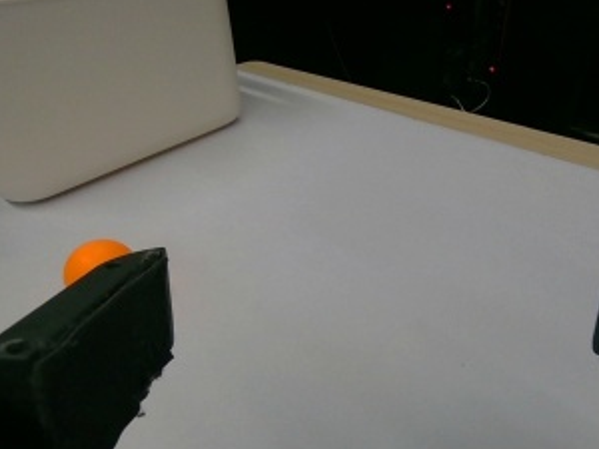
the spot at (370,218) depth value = 0.316 m.
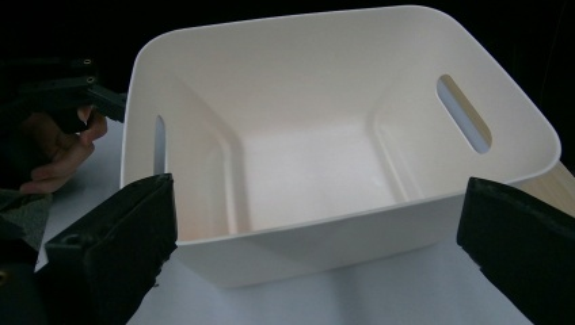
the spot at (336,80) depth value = 0.315 m.
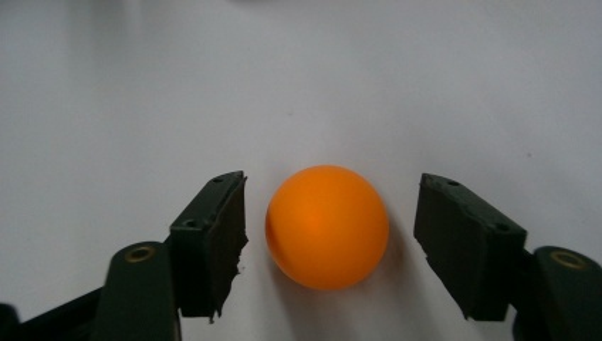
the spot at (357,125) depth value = 0.143 m.
